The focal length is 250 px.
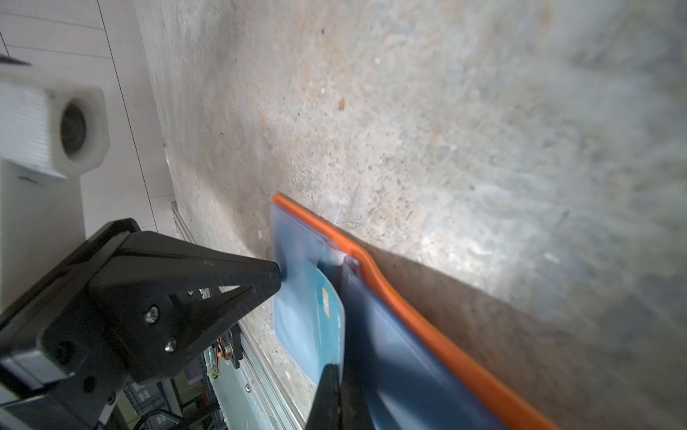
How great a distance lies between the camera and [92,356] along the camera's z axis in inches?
3.77

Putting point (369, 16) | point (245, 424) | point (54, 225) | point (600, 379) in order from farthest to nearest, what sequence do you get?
point (245, 424) > point (54, 225) > point (369, 16) > point (600, 379)

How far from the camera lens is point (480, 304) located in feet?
0.22

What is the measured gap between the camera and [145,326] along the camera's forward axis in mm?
111

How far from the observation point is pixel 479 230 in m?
0.06

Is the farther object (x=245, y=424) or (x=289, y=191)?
(x=245, y=424)

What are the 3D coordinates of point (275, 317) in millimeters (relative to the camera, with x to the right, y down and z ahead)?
(-50, 70, 175)

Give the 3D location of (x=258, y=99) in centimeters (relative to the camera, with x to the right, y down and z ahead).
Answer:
(-4.7, -5.9, 14.1)

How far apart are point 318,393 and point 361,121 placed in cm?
8.1

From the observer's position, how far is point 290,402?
0.20 metres

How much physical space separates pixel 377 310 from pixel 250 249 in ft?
0.49

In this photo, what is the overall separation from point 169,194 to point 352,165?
0.59 m

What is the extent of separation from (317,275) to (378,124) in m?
0.07

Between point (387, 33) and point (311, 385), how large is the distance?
0.602 feet

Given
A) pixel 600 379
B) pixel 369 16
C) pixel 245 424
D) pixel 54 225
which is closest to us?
pixel 600 379

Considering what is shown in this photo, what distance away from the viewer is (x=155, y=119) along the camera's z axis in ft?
1.61

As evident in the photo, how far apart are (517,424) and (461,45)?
86 mm

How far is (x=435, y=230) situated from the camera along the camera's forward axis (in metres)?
0.07

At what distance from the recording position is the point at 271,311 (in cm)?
19.4

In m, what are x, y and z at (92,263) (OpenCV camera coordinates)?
(-0.116, 0.020, 0.109)

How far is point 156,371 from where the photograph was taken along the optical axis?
12.0 centimetres

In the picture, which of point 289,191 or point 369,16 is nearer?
point 369,16

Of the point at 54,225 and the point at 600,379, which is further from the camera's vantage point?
the point at 54,225
